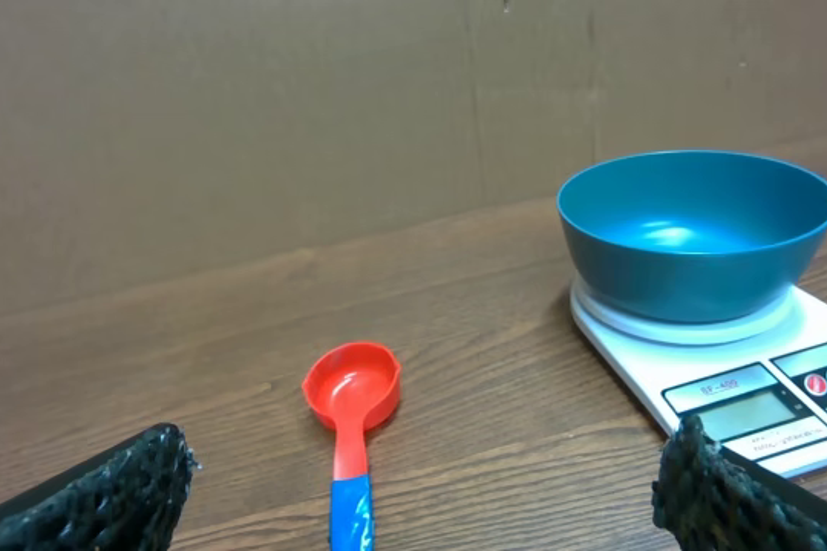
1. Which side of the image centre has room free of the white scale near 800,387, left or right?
left
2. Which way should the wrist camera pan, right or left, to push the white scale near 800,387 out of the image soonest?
left
